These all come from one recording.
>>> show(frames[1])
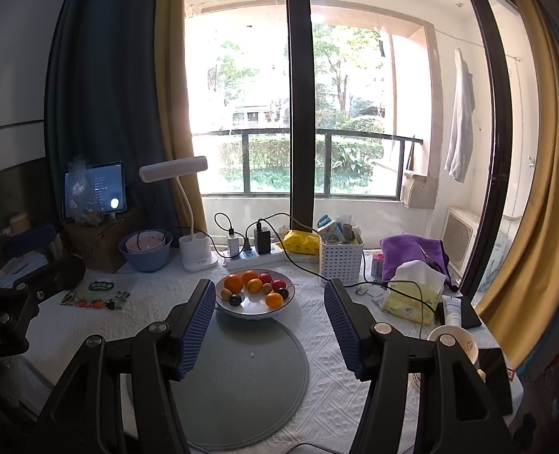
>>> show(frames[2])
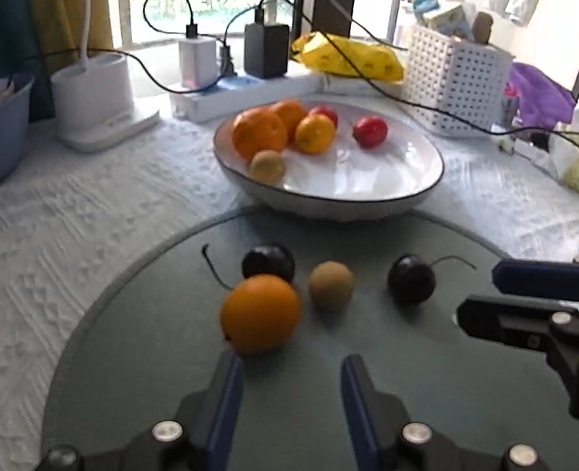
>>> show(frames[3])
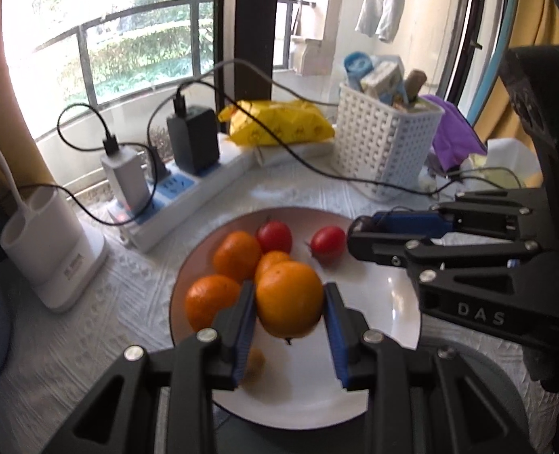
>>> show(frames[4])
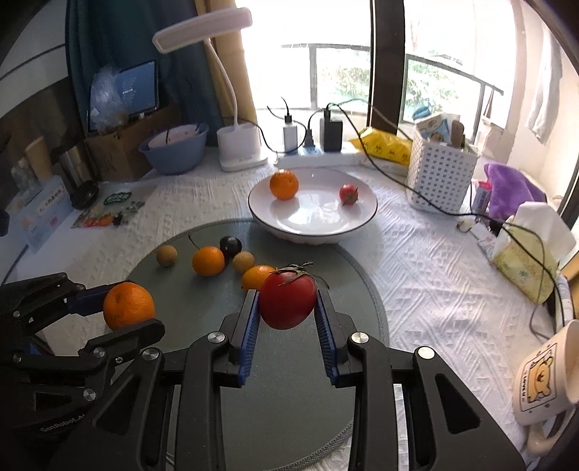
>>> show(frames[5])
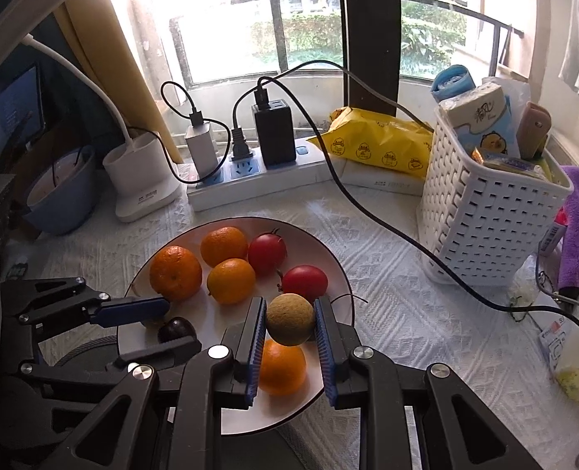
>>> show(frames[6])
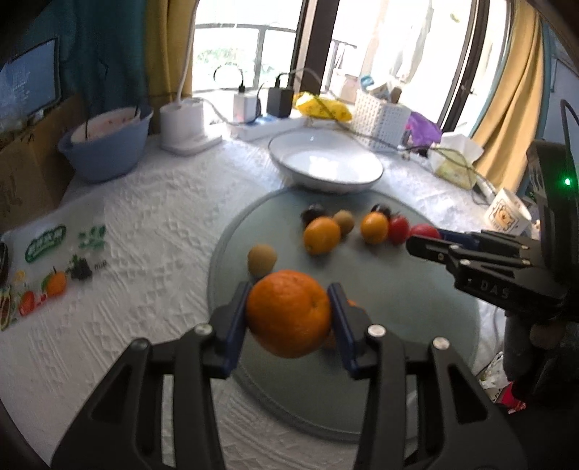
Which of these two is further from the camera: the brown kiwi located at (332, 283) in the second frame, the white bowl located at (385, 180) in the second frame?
the white bowl
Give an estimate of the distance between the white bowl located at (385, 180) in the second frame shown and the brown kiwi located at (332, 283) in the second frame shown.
13.1 cm
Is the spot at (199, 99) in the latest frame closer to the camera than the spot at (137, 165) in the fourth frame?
yep
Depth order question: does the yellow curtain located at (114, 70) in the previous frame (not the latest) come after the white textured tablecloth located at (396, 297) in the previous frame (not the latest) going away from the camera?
yep
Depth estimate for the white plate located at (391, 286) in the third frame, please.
17.6 cm
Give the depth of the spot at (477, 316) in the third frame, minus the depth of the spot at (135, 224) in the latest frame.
-14.5 cm
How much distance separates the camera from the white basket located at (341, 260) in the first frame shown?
51.5 cm
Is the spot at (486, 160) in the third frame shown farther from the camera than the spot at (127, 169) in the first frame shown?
nope
